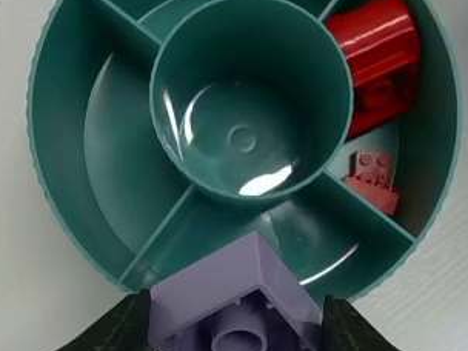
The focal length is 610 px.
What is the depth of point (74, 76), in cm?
23.9
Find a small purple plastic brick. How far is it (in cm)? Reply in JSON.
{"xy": [234, 320], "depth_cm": 15.0}
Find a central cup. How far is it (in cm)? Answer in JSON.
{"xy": [251, 82], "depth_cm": 27.4}
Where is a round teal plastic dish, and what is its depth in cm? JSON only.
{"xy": [179, 165], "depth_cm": 18.0}
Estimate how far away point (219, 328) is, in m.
0.15
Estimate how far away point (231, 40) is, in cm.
21.6
